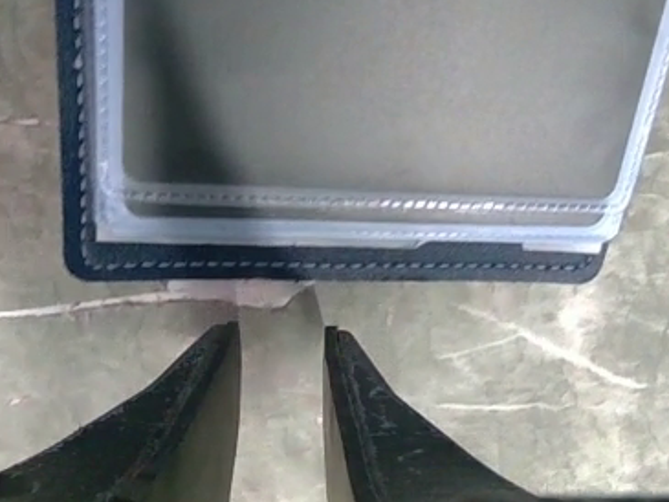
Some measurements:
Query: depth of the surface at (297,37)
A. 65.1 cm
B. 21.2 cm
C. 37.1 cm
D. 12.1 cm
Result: D
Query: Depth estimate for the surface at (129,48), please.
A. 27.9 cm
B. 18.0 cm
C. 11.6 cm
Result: C
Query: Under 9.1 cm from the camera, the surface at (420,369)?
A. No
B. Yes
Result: A
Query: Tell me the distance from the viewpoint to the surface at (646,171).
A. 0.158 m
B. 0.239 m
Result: A
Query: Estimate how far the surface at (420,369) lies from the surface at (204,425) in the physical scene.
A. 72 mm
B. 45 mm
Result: A
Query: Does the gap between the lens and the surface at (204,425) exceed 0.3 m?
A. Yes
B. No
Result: B
